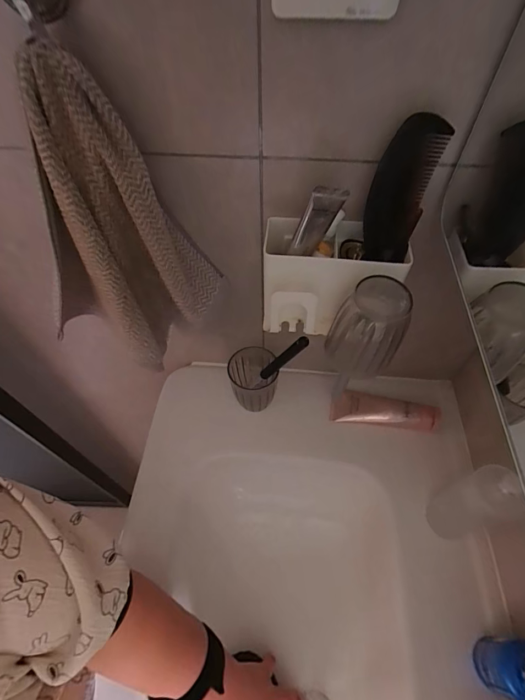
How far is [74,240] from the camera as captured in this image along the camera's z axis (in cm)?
34.9

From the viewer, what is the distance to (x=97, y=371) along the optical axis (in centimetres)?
69.1

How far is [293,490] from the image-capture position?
0.55 metres

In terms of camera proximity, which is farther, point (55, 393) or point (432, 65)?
point (55, 393)

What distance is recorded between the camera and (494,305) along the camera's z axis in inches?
12.94

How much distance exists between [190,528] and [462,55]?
61.1 cm

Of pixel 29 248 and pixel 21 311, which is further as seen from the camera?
pixel 21 311

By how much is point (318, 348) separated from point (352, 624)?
396mm

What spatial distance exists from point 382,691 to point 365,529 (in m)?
0.19

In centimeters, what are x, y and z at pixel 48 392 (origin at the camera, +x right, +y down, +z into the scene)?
(-43.6, 8.7, 73.9)

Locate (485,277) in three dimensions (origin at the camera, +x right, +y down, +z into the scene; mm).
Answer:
(214, -70, 348)

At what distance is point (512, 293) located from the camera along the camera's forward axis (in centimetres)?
32.4

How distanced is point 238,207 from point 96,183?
0.447 feet

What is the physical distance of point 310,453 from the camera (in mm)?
547

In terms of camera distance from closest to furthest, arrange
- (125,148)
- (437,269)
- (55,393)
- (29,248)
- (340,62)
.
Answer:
(340,62) < (125,148) < (437,269) < (29,248) < (55,393)

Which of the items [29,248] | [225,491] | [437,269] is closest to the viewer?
[437,269]

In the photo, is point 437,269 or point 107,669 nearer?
point 107,669

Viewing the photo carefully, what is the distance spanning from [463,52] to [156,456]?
560 mm

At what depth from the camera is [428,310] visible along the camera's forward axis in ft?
1.56

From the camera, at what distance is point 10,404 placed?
64.8cm

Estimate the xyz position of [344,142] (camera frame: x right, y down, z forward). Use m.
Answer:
(0.082, -0.206, 0.360)

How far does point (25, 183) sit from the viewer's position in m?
0.38

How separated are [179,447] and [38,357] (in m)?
0.32
